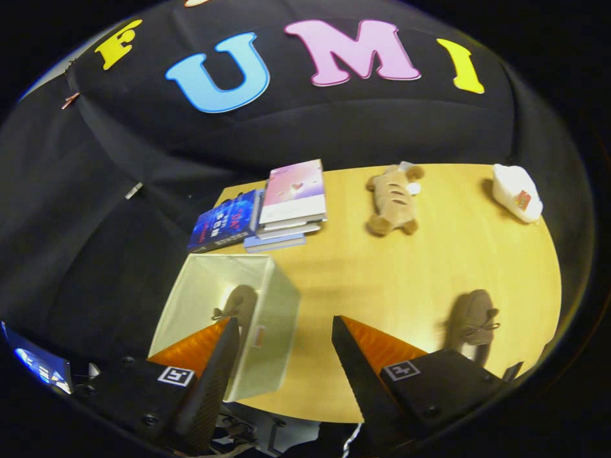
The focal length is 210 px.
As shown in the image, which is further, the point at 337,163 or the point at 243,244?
the point at 337,163

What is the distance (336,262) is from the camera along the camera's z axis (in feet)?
1.56

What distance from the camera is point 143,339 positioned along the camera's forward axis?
636 mm

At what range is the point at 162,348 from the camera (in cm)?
25.2

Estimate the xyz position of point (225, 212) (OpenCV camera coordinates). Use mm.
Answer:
(-246, -60, 625)

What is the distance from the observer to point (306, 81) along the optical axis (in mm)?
488

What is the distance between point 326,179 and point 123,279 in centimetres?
97.2

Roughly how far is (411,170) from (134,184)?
1.15m

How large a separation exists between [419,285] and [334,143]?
22.52 inches

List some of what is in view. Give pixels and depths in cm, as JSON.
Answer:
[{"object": "pale storage box", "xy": [274, 318], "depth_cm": 30.1}, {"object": "tan plush toy", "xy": [393, 198], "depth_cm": 46.7}, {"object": "wooden table", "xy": [384, 272], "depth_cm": 42.2}]

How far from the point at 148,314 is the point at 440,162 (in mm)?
1458

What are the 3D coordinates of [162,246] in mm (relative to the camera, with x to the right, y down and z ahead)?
(-708, 97, 888)

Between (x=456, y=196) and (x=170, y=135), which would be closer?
(x=456, y=196)

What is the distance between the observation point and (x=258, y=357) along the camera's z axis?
0.24m

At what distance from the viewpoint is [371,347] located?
0.10m

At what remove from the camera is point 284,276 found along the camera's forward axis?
13.97 inches

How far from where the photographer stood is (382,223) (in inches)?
17.92

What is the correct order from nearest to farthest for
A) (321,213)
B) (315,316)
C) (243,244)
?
(315,316) < (321,213) < (243,244)
